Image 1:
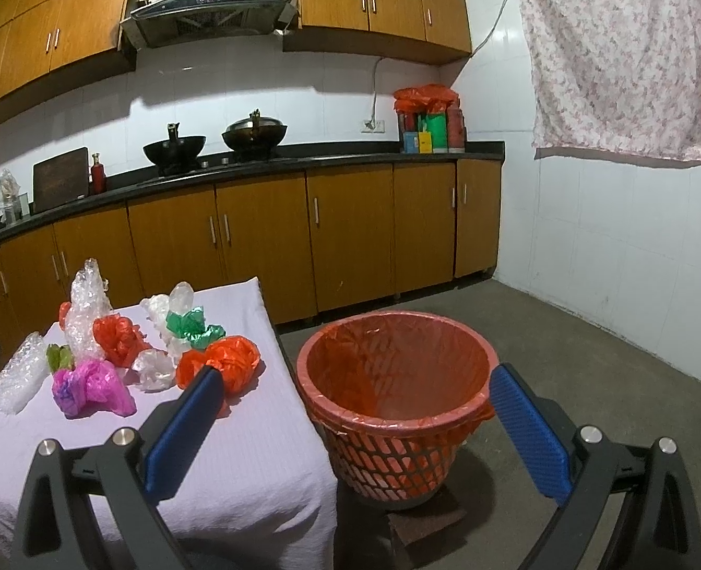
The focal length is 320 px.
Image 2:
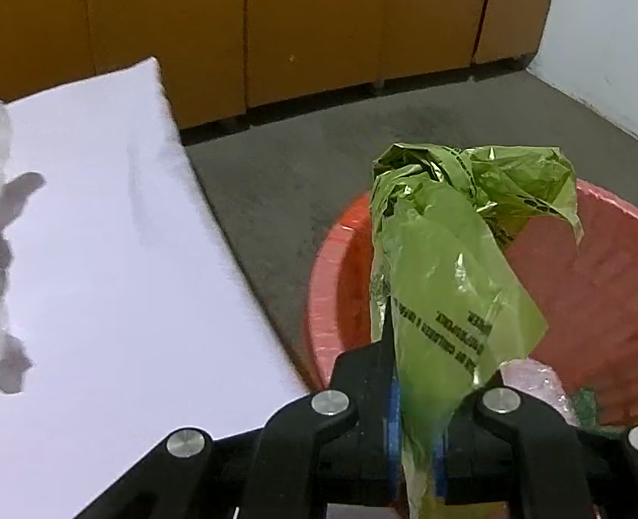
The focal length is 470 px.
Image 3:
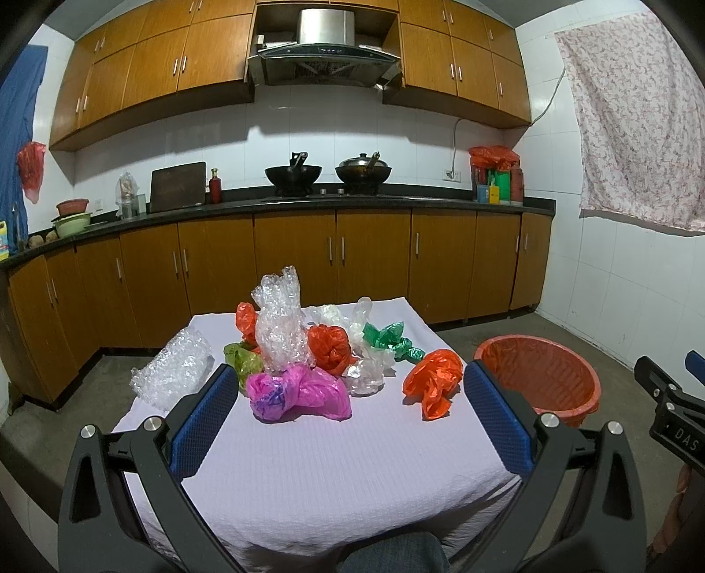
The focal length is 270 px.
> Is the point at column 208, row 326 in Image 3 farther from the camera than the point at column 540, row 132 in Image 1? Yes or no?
No.
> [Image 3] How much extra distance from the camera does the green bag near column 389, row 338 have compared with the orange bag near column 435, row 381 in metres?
0.13
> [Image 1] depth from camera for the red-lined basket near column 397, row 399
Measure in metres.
0.57
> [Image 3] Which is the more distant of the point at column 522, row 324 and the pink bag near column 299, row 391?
point at column 522, row 324
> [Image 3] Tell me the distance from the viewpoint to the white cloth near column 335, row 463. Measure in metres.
0.26
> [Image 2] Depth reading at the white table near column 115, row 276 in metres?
0.25
